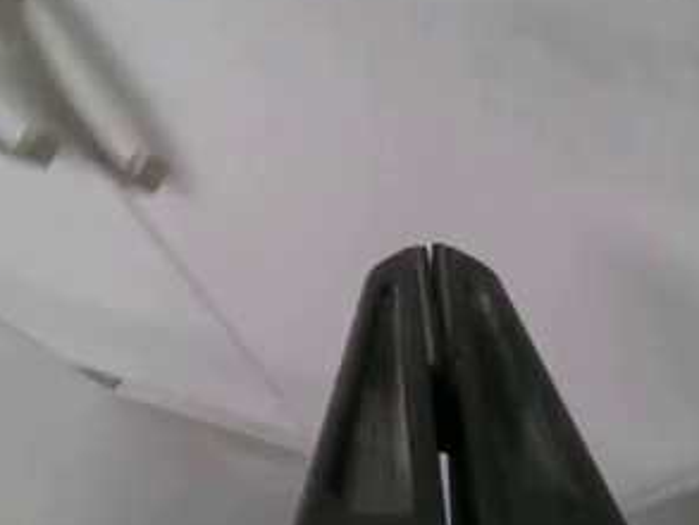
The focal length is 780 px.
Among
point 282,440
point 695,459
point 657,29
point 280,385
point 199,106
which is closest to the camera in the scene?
point 657,29

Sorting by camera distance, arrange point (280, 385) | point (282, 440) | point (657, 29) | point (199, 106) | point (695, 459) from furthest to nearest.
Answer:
1. point (282, 440)
2. point (280, 385)
3. point (695, 459)
4. point (199, 106)
5. point (657, 29)

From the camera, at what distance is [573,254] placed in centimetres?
25.3

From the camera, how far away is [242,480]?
0.940 m

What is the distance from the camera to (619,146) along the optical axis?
0.649 feet

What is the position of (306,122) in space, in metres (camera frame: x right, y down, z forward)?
(-0.012, -0.041, 0.236)

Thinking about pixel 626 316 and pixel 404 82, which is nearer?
pixel 404 82

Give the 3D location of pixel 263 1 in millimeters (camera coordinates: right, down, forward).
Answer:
(-20, -62, 192)

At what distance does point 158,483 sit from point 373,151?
811mm

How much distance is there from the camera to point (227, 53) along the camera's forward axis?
21.6 centimetres

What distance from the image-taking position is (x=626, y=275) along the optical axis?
0.255m

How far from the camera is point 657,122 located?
0.612 ft

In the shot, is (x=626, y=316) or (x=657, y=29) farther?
(x=626, y=316)

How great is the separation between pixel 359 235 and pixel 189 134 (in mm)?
71

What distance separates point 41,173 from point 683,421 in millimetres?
313

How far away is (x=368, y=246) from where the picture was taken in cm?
30.2

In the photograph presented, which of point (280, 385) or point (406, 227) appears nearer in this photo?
point (406, 227)

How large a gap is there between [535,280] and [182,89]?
0.136 m

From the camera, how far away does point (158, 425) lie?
973mm

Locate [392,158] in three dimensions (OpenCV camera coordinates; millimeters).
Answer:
(13, -31, 238)

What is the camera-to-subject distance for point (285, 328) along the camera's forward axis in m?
0.444

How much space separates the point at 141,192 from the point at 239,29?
0.133m

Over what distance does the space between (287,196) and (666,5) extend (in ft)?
0.517
